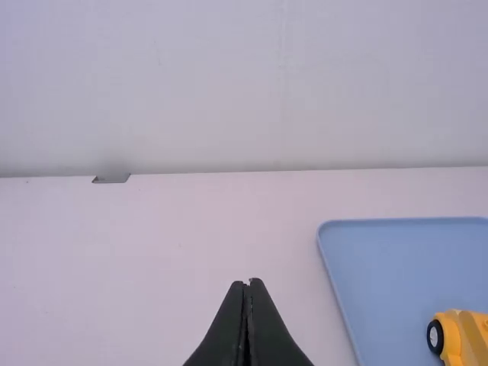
Which way must you shift to be aligned with the black wheel near (435, 328): left or right?
For the black wheel near (435, 328), it's right.
What lateral offset separates the blue tray near (397, 271) from the gripper's fingertips?
Maybe 18 centimeters right.
